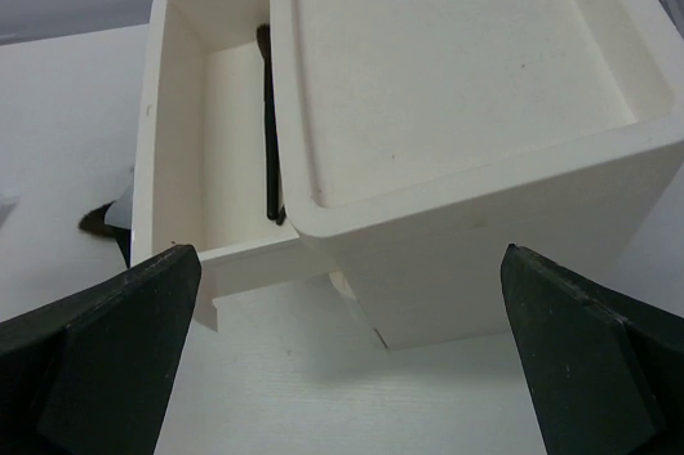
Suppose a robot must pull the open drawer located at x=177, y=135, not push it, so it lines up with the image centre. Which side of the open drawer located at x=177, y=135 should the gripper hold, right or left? right
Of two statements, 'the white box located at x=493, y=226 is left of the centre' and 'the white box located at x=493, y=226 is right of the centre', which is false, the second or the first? the first
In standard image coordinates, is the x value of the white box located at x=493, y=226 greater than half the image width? yes
